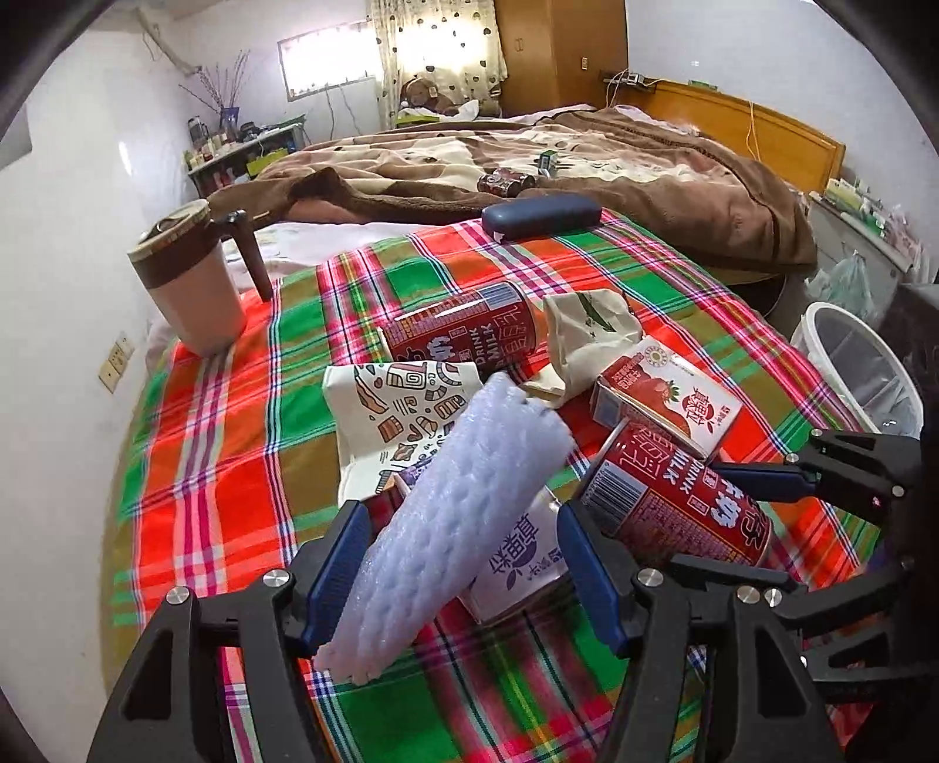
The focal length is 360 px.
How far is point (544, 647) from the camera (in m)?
0.13
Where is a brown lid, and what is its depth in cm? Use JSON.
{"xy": [187, 213], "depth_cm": 19.7}
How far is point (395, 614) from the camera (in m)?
0.09
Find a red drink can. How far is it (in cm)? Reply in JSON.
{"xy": [484, 327], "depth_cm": 18.8}
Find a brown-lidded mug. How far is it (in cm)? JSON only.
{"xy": [177, 258], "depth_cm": 19.8}
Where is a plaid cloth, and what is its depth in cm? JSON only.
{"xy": [229, 472], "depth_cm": 18.8}
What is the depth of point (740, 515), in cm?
10.5
